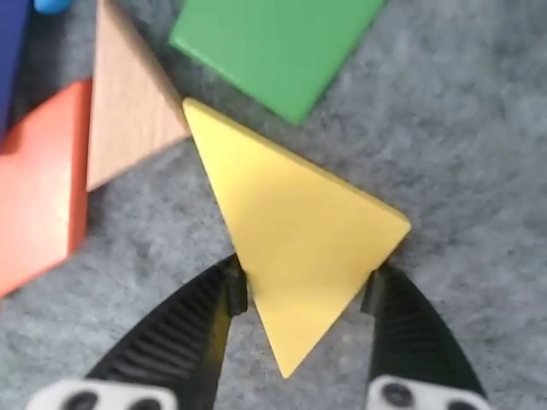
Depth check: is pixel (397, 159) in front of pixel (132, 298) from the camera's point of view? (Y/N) Y.
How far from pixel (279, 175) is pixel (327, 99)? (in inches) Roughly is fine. Approx. 1 in.
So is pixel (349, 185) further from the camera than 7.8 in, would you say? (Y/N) N.
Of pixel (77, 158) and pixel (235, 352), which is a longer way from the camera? Pixel (235, 352).
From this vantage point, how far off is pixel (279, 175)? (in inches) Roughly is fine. Approx. 4 in.
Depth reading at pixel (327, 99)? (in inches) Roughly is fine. Approx. 4 in.
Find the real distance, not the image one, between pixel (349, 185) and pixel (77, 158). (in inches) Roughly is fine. Approx. 3 in.
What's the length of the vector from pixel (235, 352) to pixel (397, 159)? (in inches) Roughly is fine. Approx. 3 in.
